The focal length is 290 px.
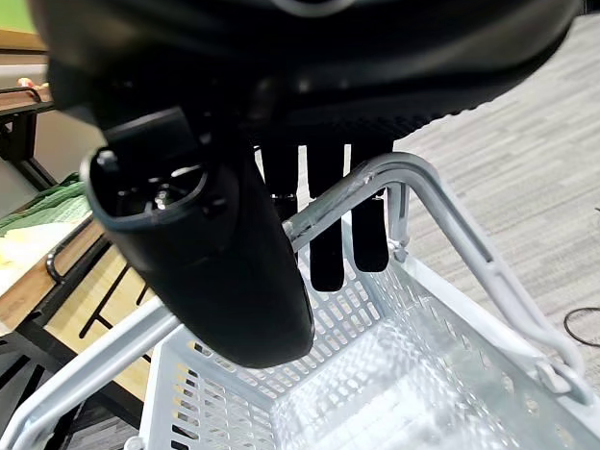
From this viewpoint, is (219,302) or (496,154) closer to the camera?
(219,302)

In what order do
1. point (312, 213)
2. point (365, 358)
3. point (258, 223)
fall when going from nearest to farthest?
1. point (258, 223)
2. point (312, 213)
3. point (365, 358)

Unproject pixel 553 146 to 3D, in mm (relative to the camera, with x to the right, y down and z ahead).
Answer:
(1033, -319, 1186)

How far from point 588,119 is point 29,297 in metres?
1.972

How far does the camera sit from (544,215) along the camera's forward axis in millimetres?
940

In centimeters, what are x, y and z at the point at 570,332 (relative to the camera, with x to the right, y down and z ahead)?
(63.5, 25.2, 66.7)

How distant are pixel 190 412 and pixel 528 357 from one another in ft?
0.922

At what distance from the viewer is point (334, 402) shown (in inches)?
14.51

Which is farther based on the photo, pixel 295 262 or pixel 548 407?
pixel 548 407

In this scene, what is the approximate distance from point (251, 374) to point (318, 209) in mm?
349

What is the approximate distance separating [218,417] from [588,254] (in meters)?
1.003

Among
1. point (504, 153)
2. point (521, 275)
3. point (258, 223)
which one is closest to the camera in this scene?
point (258, 223)

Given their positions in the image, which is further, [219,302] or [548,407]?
[548,407]

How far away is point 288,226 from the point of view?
105 millimetres

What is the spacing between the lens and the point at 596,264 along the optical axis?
29.63 inches

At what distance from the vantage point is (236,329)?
0.072m

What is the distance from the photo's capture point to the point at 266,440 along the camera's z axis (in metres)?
0.341

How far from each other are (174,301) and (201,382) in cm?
30.7

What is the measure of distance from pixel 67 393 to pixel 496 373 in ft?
0.824

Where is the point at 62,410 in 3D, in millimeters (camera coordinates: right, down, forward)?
(-94, 73, 112)

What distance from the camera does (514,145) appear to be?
4.357 feet

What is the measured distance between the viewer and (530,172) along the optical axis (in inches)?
44.53

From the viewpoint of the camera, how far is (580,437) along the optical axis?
134mm
